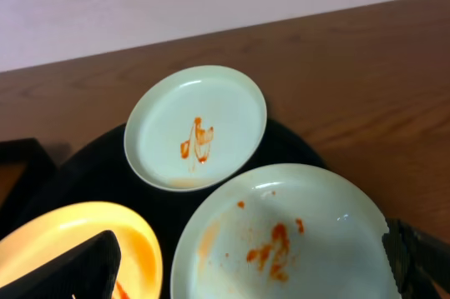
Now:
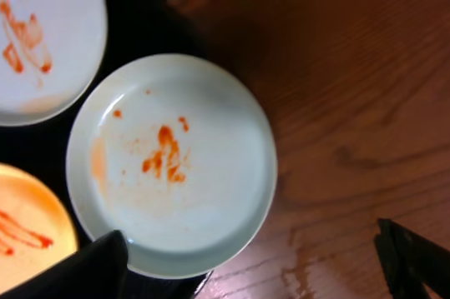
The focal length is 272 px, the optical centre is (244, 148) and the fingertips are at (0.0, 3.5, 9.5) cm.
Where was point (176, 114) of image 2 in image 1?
[295, 216]
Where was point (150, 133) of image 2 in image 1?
[265, 227]
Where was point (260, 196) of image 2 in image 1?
out of view
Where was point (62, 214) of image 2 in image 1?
[155, 278]
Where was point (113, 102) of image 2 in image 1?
[241, 194]
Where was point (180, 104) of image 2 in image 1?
[302, 208]
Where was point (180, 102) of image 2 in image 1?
[303, 206]
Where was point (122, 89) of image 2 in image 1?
[253, 185]
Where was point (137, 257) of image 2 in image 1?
out of view
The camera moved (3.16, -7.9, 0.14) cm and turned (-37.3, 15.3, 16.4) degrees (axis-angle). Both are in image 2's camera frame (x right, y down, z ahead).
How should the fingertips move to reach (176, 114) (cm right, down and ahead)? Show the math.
Match in image 1: (295, 216)
Lens distortion: small
Corrected for the turn = (295, 216) rotated by (37.3, -15.3, -16.4) degrees = (212, 25)
Shift in y = 25 - 114 = -89 px
Pixels from centre = 25 - 148 = -123 px
Depth = (focal length * move down - pixels from centre * move ahead) / shift = (272 * (-7.9) - (-123) * 0.14) / (-89) = (-2148.8 - (-17.22)) / (-89) = -2131.58 / (-89) = 24.0 cm
Right of the camera = (x - centre x) * depth / focal length = (176 - 244) * 24.0 / 272 = -6.0 cm
Down from the camera = (y - centre y) * depth / focal length = (114 - 148) * 24.0 / 272 = -3.0 cm
From the fingertips = (right, down, depth) - fingertips = (-6.0, -3.0, 24.0) - (0.0, 3.5, 9.5) = (-6.0, -6.5, 14.5) cm
Would the fingertips close on that exact spot? no
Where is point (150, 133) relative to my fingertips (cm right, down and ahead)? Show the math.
Match in image 1: (265, 227)
Lens distortion: small
Corrected for the turn = (265, 227) rotated by (37.3, -15.3, -16.4) degrees = (185, 46)
Shift in y = 46 - 133 = -87 px
Pixels from centre = 46 - 148 = -102 px
Depth = (focal length * move down - pixels from centre * move ahead) / shift = (272 * (-7.9) - (-102) * 0.14) / (-87) = (-2148.8 - (-14.28)) / (-87) = -2134.52 / (-87) = 24.5 cm
Right of the camera = (x - centre x) * depth / focal length = (150 - 244) * 24.5 / 272 = -8.5 cm
Down from the camera = (y - centre y) * depth / focal length = (133 - 148) * 24.5 / 272 = -1.4 cm
From the fingertips = (right, down, depth) - fingertips = (-8.5, -1.4, 24.5) - (0.0, 3.5, 9.5) = (-8.5, -4.9, 15.0) cm
Would the fingertips close on that exact spot? no
